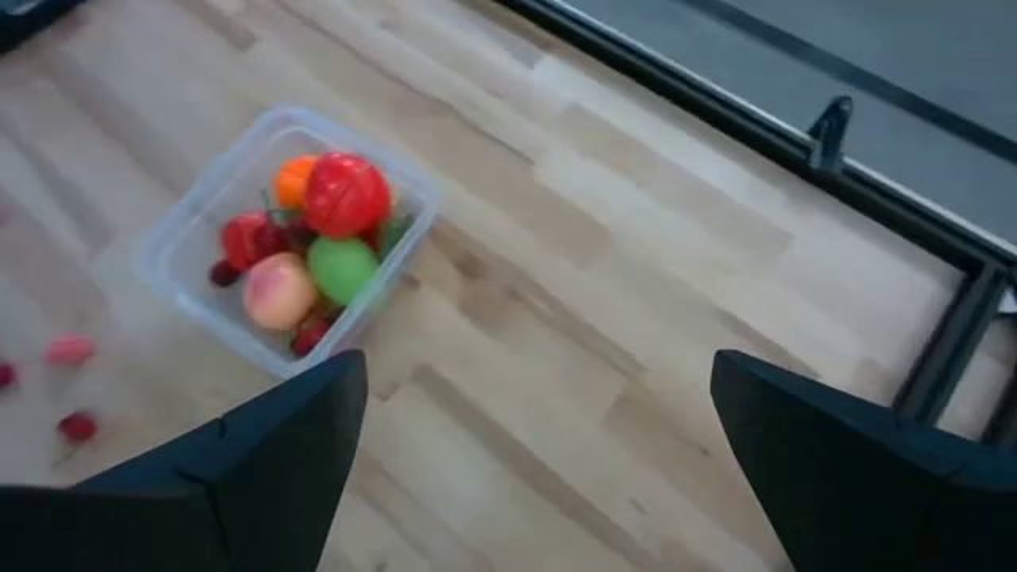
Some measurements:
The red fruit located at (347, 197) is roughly fifty-seven millimetres across.
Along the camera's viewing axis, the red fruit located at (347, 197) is three hundred fifty-five millimetres out.
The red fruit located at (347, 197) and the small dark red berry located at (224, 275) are one hundred thirty-six millimetres apart.
